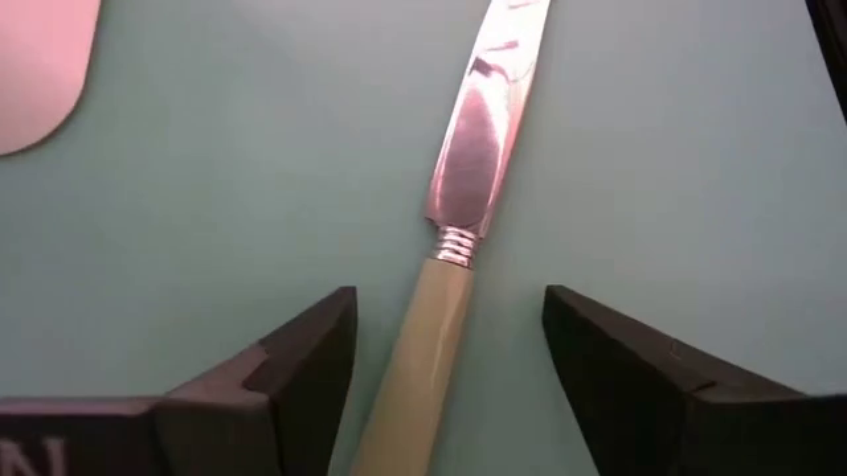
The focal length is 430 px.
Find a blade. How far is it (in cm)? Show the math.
Pixel: (481, 136)
Edge pixels: (457, 102), (519, 120)
Size in the image = √((519 − 457)² + (120 − 102)²) = 65 px
Actual size ≈ 1.8 cm
Distance = focal length × actual size / size in the image = 430 × 1.8 / 65 = 11.9 cm
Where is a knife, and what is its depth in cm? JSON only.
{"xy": [399, 436], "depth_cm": 10.0}
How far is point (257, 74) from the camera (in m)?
0.133
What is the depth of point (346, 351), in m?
0.093
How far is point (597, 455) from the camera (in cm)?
8.5
